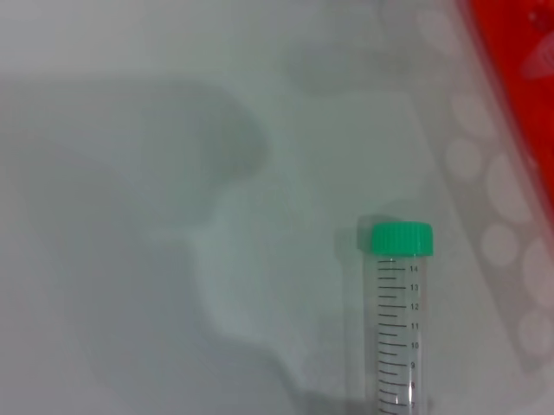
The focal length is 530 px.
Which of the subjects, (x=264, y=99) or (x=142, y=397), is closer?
(x=142, y=397)

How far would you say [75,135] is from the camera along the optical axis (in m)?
0.163

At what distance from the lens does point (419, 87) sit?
19.9cm

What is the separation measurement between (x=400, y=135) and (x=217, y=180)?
70 millimetres

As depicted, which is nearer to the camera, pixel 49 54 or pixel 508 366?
pixel 49 54

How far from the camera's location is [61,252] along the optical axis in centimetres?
15.7

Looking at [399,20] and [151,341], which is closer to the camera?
[151,341]

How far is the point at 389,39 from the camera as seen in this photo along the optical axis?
0.651 ft

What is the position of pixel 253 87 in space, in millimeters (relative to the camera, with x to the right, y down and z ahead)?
(-6, -42, 182)

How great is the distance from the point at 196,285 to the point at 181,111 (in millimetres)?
57

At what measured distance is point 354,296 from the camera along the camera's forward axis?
17.9cm

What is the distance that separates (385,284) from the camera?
178 mm

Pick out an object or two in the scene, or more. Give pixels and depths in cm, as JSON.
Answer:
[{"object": "test tube", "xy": [399, 328], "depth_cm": 17.4}]

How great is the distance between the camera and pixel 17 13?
0.164 m

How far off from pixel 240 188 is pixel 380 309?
62 mm

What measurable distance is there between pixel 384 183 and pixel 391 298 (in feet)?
0.135

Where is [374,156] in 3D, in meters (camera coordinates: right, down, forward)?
(0.037, -0.019, 0.190)

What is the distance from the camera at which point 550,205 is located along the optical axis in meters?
0.204
